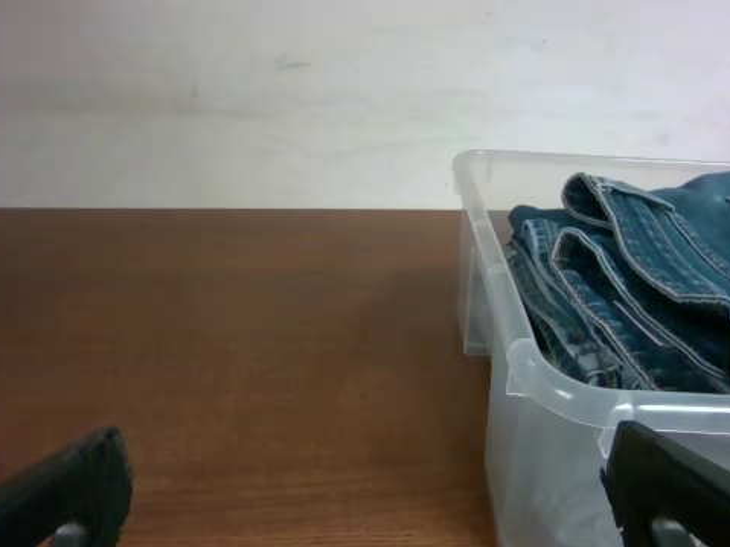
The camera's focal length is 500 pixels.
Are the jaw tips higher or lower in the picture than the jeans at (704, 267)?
In the picture, the jaw tips appear lower than the jeans at (704, 267).
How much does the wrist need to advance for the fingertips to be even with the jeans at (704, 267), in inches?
Looks like 7.2 inches.
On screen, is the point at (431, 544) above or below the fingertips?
In the camera image, the point at (431, 544) is below the fingertips.
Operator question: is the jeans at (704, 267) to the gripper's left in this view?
No.
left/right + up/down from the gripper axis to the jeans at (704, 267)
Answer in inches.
Move 7.4 inches right and 1.8 inches down.
